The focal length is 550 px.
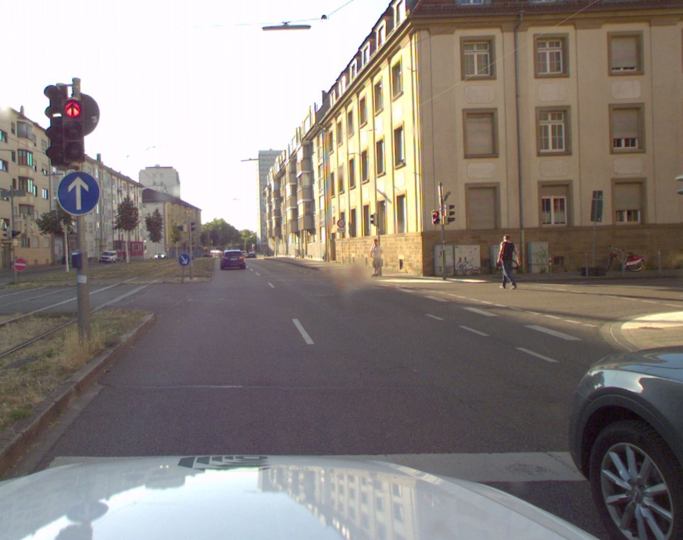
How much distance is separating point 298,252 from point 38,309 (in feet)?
162

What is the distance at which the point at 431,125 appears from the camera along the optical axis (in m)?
26.4

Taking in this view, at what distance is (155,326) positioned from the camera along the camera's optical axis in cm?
1006

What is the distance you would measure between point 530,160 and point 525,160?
0.18 meters

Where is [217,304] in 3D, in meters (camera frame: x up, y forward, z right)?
(-0.91, 14.19, -3.33)

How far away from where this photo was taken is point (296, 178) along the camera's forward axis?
207 ft

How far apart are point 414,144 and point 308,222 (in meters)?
28.0

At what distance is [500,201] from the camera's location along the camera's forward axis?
27126mm

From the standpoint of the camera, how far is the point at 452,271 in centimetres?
2631

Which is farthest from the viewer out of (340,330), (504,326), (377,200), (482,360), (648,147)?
(377,200)

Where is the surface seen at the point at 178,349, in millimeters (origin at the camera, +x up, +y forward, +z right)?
(-1185, 7888, -2437)

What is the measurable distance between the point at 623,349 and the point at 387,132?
28287 millimetres

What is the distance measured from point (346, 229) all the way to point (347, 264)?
2.92 meters

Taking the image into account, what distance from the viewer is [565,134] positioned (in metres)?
27.9

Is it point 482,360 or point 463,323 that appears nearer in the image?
point 482,360

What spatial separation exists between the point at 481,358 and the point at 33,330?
7.73 metres

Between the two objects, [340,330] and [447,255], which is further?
[447,255]

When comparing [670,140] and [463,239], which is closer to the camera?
[463,239]

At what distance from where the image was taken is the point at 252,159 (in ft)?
137

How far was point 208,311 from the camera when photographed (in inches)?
498

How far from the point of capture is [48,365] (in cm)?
621

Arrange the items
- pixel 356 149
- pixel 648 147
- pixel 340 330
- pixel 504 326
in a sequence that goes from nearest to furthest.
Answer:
pixel 340 330
pixel 504 326
pixel 648 147
pixel 356 149

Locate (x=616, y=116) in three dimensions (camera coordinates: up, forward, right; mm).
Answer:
(6944, 28124, 11950)
